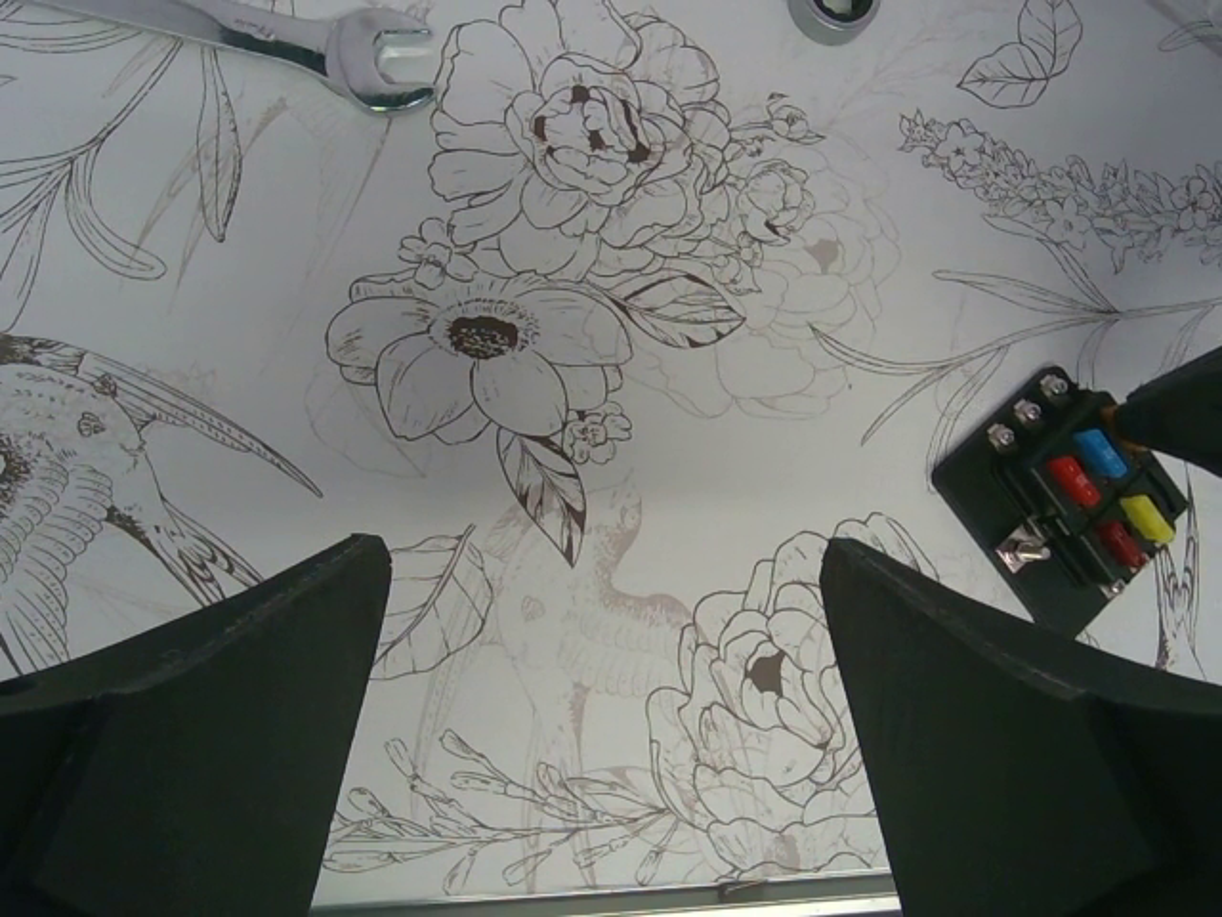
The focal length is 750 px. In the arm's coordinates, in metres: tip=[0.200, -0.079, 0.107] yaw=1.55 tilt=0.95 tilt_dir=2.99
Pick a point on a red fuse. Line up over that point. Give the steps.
Red fuse: at (1066, 472)
Where the gripper would land: (536, 531)
Gap right in the image ~ 0.189 m
Gap up in the image ~ 0.020 m
Image right, in the arm's axes = (cos(yaw), sin(yaw)) = (cos(1.55), sin(1.55)) = (0.021, 1.000)
Image up, in the arm's axes = (-sin(yaw), cos(yaw)) = (-1.000, 0.021)
Move = gap right * image right + gap up * image up = 0.189 * (0.021, 1.000) + 0.020 * (-1.000, 0.021) = (-0.016, 0.189) m
Target = tip + move = (0.200, -0.079) + (-0.016, 0.189) = (0.184, 0.110) m
Distance to move = sqrt((-0.016)**2 + 0.189**2) = 0.190 m
Already lined up (within 0.02 m)? 0.190 >= 0.02, so no
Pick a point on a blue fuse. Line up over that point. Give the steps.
Blue fuse: at (1100, 457)
Where the gripper would land: (536, 531)
Gap right in the image ~ 0.200 m
Gap up in the image ~ 0.026 m
Image right, in the arm's axes = (cos(yaw), sin(yaw)) = (cos(1.55), sin(1.55)) = (0.021, 1.000)
Image up, in the arm's axes = (-sin(yaw), cos(yaw)) = (-1.000, 0.021)
Move = gap right * image right + gap up * image up = 0.200 * (0.021, 1.000) + 0.026 * (-1.000, 0.021) = (-0.022, 0.201) m
Target = tip + move = (0.200, -0.079) + (-0.022, 0.201) = (0.178, 0.122) m
Distance to move = sqrt((-0.022)**2 + 0.201**2) = 0.202 m
Already lined up (within 0.02 m)? 0.202 >= 0.02, so no
